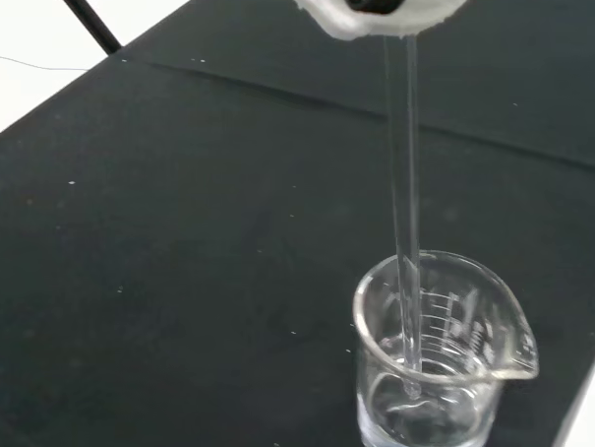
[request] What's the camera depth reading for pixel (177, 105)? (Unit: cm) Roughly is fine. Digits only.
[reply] 55
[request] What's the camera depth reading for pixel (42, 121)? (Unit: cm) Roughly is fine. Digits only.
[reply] 54
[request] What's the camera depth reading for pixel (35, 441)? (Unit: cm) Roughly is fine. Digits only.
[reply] 33
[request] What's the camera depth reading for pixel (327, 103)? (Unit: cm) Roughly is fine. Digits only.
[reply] 54
